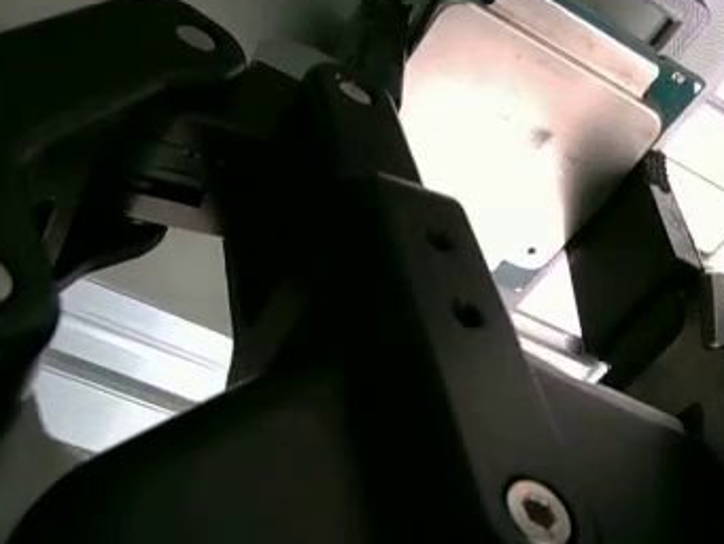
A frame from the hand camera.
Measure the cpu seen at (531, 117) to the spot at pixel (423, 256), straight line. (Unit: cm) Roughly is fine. 6 centimeters.
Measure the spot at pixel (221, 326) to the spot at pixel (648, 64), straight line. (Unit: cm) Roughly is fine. 14 centimeters.
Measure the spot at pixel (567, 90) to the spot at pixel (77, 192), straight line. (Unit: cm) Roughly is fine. 8 centimeters.
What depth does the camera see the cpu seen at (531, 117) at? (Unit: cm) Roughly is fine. 14 centimeters.
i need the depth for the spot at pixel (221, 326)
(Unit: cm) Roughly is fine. 23 centimeters.
